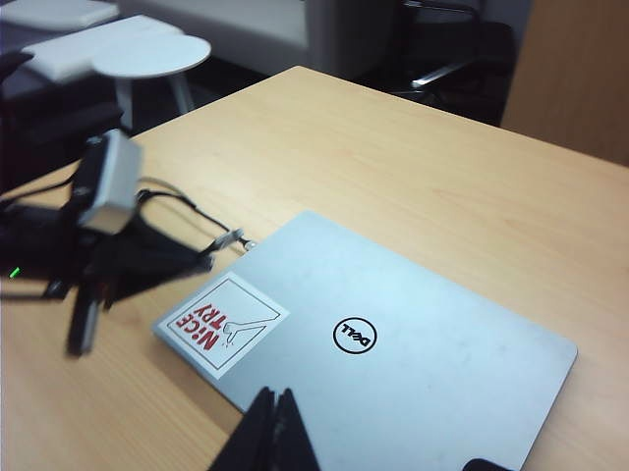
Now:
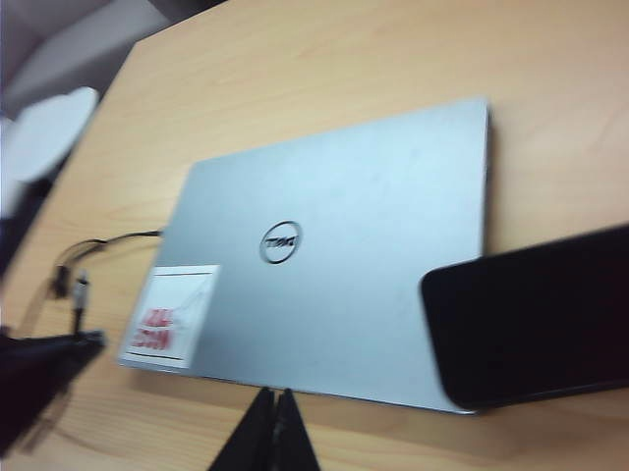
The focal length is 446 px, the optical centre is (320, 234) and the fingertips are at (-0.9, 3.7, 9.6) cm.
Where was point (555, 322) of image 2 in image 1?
out of view
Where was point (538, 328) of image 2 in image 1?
out of view
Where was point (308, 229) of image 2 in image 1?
[382, 341]
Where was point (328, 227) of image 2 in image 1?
[402, 353]
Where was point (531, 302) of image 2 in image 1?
out of view
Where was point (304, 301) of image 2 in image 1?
[353, 400]
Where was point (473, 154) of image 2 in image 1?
[549, 385]
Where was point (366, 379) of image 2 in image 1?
out of view
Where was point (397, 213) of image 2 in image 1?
[465, 387]
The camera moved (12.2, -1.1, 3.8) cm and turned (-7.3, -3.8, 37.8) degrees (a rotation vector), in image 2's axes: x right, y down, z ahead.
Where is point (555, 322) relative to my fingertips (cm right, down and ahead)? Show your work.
In image 1: out of view, so can't triangulate
Depth by eye ≈ 22.9 cm
Right of the camera = (x − centre x) × depth ÷ focal length = (555 − 320) × 22.9 ÷ 446 = 12.1 cm
Down from the camera = (y − centre y) × depth ÷ focal length = (322 − 234) × 22.9 ÷ 446 = 4.5 cm
Offset = (right, down, depth) − fingertips = (12.1, 4.5, 22.9) − (-0.9, 3.7, 9.6) = (13.0, 0.8, 13.3) cm
Between the fingers? no
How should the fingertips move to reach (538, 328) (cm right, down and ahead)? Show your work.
In image 1: out of view, so can't triangulate
Depth by eye ≈ 23.1 cm
Right of the camera = (x − centre x) × depth ÷ focal length = (538 − 320) × 23.1 ÷ 446 = 11.3 cm
Down from the camera = (y − centre y) × depth ÷ focal length = (328 − 234) × 23.1 ÷ 446 = 4.9 cm
Offset = (right, down, depth) − fingertips = (11.3, 4.9, 23.1) − (-0.9, 3.7, 9.6) = (12.2, 1.2, 13.5) cm
Between the fingers? no
